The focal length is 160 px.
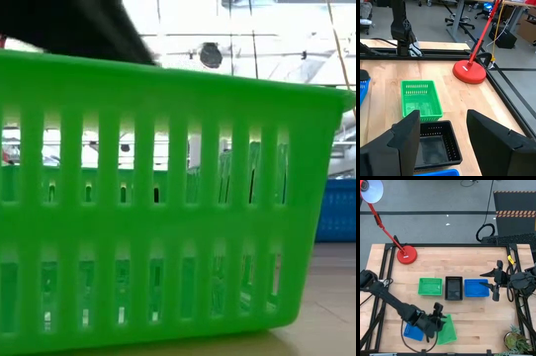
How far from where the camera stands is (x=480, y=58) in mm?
793

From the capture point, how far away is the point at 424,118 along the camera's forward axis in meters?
0.414

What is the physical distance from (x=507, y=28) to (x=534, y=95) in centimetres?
158.1

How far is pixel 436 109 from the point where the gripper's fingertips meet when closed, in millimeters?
365

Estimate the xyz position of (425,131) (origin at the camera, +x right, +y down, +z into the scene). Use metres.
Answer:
(-0.061, 0.118, 0.422)

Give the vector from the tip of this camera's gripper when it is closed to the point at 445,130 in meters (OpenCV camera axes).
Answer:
(-0.005, 0.096, 0.323)

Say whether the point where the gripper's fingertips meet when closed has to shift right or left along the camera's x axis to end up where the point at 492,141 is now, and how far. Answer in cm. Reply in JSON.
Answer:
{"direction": "right", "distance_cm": 2.3}

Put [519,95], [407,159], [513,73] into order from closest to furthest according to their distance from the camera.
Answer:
[407,159] < [519,95] < [513,73]

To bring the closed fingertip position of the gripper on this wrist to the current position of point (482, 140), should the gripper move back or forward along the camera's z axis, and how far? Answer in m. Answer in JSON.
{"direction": "back", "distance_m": 0.027}

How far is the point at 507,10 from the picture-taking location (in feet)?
11.043

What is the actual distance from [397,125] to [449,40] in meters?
2.838

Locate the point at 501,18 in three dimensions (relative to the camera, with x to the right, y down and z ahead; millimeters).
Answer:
(1113, -1461, 3488)

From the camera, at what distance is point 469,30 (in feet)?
10.633

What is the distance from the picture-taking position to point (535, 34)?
3242 millimetres

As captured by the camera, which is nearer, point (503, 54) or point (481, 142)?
point (481, 142)

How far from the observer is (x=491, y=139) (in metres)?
0.074

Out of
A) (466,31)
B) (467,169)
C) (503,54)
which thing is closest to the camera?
(467,169)

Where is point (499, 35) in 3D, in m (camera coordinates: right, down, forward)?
(0.891, -0.932, 2.902)

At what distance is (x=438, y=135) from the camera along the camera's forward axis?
444 millimetres

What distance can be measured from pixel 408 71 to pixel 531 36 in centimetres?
335.2

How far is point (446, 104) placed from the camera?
0.554 meters

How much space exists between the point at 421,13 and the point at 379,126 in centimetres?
363.3

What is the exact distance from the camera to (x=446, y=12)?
3879 mm

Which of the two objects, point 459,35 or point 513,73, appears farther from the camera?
point 459,35

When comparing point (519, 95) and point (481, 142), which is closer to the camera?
point (481, 142)

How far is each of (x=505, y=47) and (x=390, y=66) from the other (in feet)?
8.871

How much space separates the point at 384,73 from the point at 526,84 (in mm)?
2074
